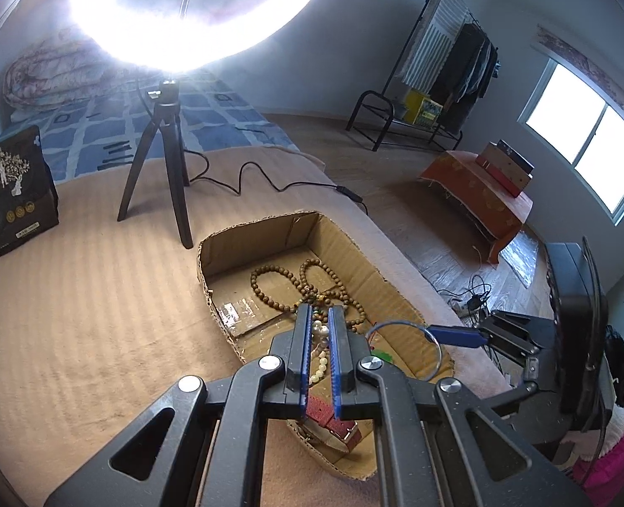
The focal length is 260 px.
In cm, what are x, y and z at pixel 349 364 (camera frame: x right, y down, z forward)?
(1.2, 3.7, 8.1)

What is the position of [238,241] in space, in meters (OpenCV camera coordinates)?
(-0.080, -0.013, 0.275)

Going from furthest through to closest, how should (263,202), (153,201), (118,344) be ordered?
1. (263,202)
2. (153,201)
3. (118,344)

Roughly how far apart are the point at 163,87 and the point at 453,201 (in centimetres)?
168.5

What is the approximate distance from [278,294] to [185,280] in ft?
0.360

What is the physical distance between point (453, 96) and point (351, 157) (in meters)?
1.162

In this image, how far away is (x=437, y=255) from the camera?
108.2cm

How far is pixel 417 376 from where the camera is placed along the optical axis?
0.882 ft

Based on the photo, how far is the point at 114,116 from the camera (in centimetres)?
48.7

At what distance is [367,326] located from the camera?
30.1 centimetres

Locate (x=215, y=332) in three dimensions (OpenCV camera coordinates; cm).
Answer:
(-9.9, 8.1, 24.3)

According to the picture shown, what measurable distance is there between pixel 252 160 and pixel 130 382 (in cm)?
43.4

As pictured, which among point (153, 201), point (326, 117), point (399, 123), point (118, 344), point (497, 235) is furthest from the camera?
point (326, 117)

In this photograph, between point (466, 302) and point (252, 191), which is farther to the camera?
point (466, 302)

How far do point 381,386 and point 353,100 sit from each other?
2.260m

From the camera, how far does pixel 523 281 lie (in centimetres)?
124.1

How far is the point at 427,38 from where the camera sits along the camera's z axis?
3.874ft

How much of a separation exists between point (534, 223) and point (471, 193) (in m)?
1.701

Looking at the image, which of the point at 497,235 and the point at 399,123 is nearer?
the point at 497,235

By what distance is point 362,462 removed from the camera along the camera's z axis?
0.574 feet

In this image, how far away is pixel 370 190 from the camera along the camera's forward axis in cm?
126.7

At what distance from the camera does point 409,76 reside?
1.419 metres

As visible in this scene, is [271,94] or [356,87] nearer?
[271,94]
